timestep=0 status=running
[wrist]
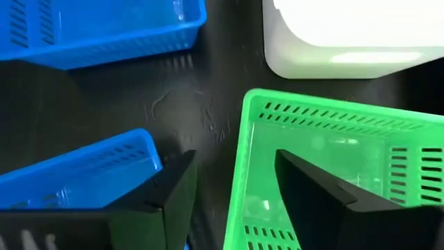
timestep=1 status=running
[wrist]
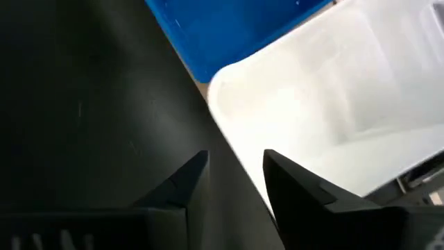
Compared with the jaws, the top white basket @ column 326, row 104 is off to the right.
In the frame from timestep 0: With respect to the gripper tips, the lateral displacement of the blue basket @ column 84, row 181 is 13 cm left.
